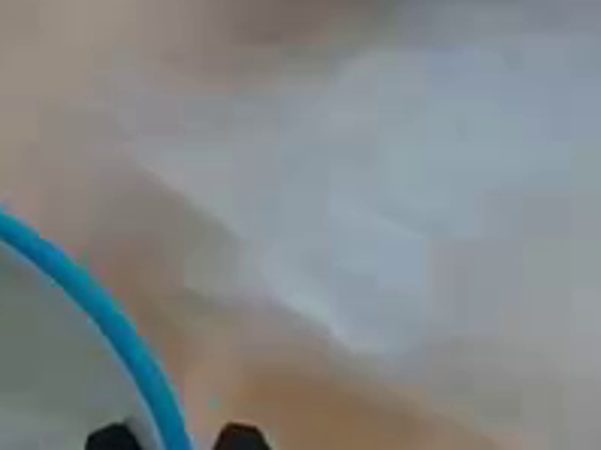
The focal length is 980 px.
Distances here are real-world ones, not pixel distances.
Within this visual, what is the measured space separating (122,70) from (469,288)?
4.71 inches

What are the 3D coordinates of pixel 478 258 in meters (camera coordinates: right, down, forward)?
(0.049, 0.010, 0.294)

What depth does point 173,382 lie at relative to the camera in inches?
10.06

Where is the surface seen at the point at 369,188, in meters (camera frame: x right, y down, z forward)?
(0.018, -0.010, 0.297)

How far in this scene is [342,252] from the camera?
28.5 cm

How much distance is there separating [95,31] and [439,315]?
0.133m

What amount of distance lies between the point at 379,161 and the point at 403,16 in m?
0.055

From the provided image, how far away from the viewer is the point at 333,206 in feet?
0.955

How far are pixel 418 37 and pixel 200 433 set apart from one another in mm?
148

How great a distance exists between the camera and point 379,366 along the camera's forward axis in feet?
0.890

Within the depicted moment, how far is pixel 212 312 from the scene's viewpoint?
267 millimetres

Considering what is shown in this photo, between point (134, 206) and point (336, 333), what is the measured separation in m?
0.066

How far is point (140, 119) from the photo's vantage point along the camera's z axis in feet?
0.953

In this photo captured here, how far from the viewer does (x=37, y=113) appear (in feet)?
0.931

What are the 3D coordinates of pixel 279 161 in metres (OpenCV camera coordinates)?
(-0.007, -0.018, 0.294)

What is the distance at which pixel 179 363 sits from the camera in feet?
0.846

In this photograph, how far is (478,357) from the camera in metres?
0.279
